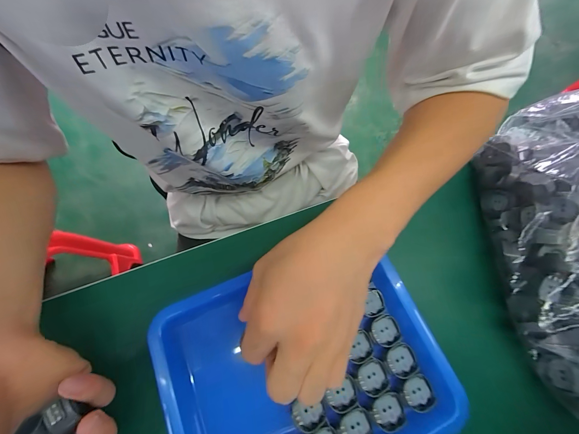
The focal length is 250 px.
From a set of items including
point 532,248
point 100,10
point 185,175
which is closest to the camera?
point 100,10

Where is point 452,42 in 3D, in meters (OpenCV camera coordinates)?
(0.128, -0.136, 0.193)

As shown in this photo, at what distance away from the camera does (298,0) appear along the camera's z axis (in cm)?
15.8

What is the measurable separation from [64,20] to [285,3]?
13.1 cm

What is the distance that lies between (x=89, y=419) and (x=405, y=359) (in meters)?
0.239

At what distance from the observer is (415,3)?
0.181 m

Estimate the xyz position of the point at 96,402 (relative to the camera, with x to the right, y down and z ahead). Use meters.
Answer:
(-0.135, 0.129, 0.172)

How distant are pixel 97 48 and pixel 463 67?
0.271 metres

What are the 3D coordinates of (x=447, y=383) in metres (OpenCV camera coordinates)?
(0.127, 0.134, 0.199)

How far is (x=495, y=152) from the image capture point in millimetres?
279

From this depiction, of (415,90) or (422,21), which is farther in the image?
(415,90)

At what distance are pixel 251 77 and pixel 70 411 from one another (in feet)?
0.860

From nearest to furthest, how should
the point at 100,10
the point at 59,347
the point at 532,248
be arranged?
the point at 100,10
the point at 59,347
the point at 532,248

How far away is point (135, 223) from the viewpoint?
95.8 cm

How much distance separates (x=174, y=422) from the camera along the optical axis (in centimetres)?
18.4

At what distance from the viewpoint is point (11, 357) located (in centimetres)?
16.3

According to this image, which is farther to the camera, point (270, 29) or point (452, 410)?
point (452, 410)

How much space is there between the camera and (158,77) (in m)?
0.192

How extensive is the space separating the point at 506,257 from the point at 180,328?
31.3 centimetres

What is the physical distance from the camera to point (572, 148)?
9.31 inches

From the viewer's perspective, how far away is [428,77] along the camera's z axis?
223 mm

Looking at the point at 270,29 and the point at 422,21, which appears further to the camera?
the point at 422,21

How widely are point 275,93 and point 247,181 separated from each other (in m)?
0.124
